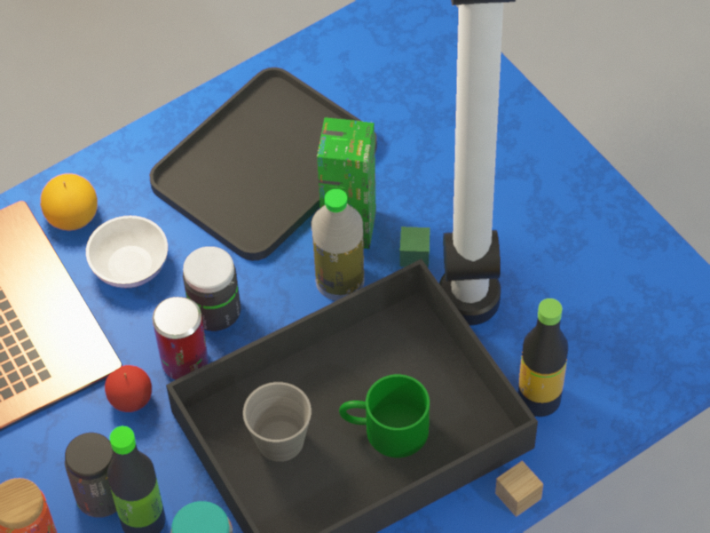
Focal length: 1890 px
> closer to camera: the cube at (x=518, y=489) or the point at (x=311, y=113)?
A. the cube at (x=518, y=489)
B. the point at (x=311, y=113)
A
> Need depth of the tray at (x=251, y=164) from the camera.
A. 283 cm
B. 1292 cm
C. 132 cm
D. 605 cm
A
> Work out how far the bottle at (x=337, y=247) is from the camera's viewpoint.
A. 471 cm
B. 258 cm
B
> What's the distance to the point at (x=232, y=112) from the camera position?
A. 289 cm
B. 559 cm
A
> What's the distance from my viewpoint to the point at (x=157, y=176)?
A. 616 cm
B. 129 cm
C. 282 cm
C
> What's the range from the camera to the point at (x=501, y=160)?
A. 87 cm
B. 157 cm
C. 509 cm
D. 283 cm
D
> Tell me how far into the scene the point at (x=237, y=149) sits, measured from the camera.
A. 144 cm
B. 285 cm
B
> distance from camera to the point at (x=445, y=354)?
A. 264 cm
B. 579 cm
A
